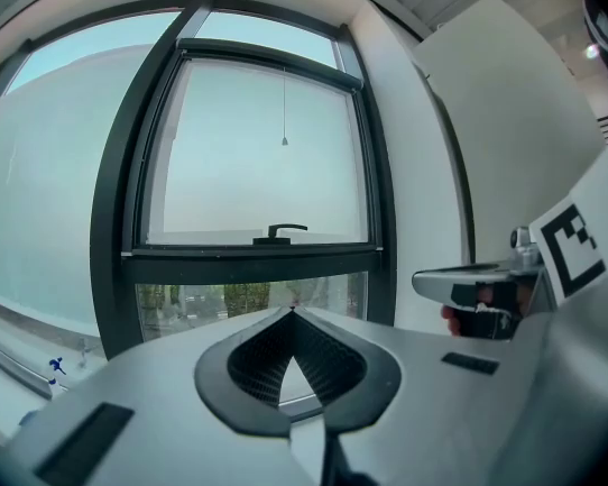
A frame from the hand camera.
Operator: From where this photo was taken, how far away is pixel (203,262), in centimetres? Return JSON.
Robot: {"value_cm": 39.6}
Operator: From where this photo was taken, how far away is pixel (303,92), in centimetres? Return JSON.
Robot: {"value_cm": 59.8}
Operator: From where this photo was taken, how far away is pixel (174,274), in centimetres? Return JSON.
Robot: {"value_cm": 36.5}
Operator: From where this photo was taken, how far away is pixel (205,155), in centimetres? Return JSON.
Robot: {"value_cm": 44.6}
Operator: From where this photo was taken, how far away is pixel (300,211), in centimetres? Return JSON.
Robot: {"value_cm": 58.1}
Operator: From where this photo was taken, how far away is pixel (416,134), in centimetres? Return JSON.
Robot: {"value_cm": 49.0}
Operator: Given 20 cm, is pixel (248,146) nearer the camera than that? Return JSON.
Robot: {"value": false}
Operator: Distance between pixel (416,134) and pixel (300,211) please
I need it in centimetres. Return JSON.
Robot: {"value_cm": 52.3}
